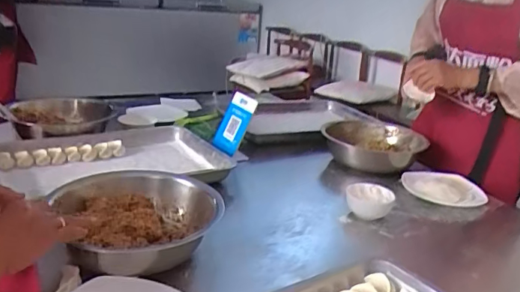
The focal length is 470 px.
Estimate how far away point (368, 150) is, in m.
1.262
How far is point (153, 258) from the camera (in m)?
0.780
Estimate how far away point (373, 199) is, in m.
1.001
